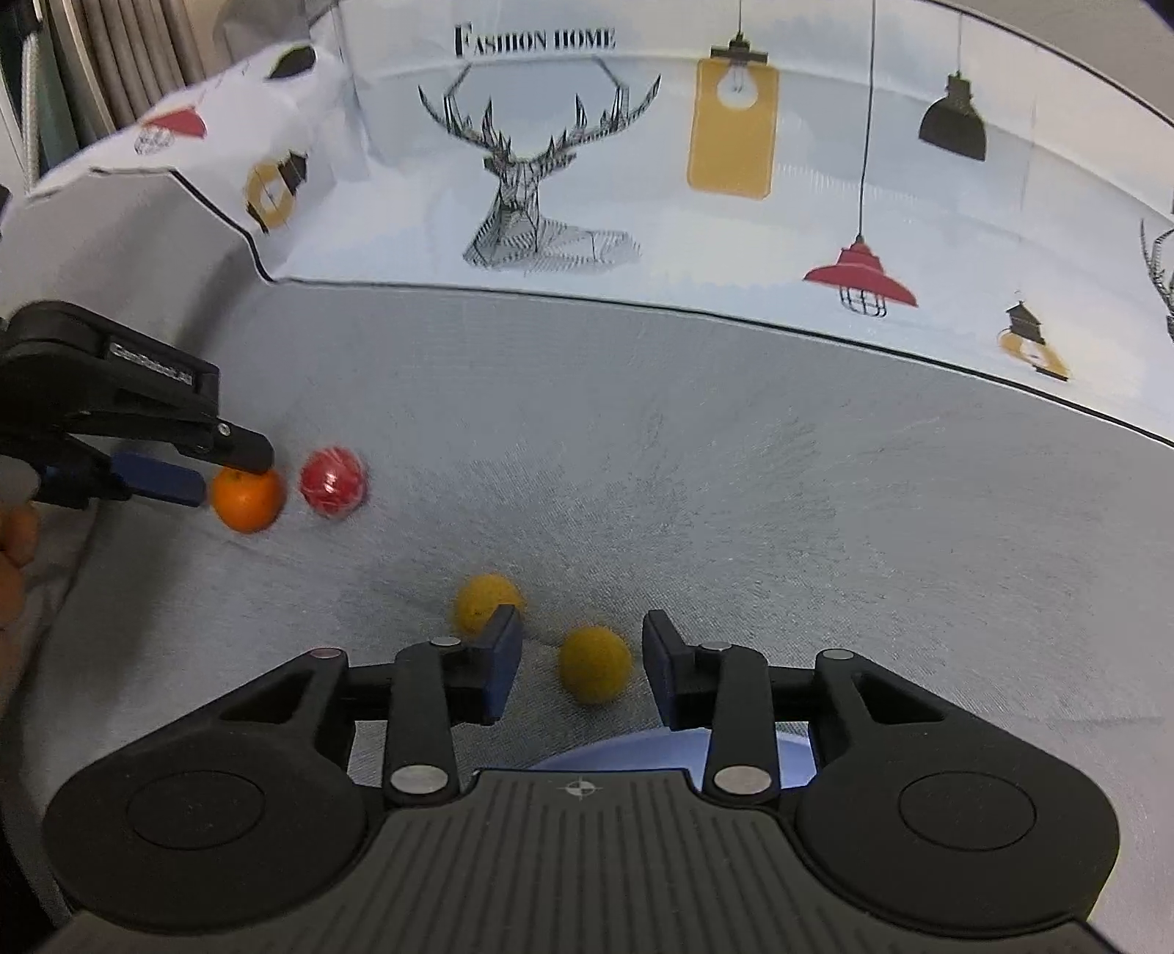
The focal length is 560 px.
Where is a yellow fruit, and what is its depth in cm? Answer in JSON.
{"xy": [593, 657], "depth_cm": 18.4}
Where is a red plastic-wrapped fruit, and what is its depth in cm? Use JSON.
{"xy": [332, 481], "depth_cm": 22.6}
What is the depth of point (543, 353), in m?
0.292
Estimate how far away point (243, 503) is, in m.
0.223
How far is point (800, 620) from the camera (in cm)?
19.8
